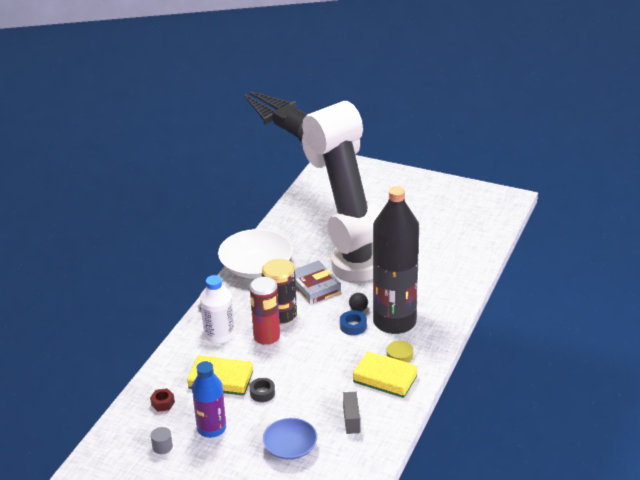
Q: Find the distance between the can at (265,310) and the sponge at (227,372). Answer in a sentence.
A: The distance is about 0.14 metres.
Q: Please verify whether the lens is less than 4.6 metres from the sponge at (227,372). Answer yes or no.
A: yes
Q: please estimate depth for the bottle at (208,401)
Answer in a sentence.
A: That's 1.98 metres.
Q: the depth at pixel (241,369)? Tell me briefly.
A: About 2.14 metres.
Q: Estimate how far from the lens pixel (62,138) is. Answer in a sentence.
A: It's about 4.30 metres away.
Q: From this vantage point, how far off is the can at (265,310)? Tell me briefly.
A: 2.18 metres from the camera.
Q: Could you estimate how far pixel (265,306) is from the camera? Tell me briefly.
A: 2.17 metres from the camera.
Q: I want to know how far pixel (543,266) is from the camera. Tell me briefly.
A: Depth: 3.58 metres.
